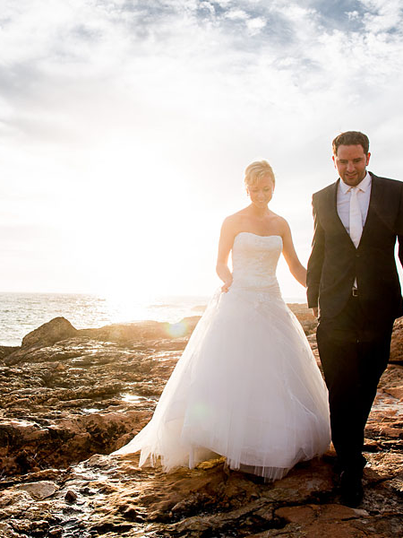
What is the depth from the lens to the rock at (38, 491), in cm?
339.8
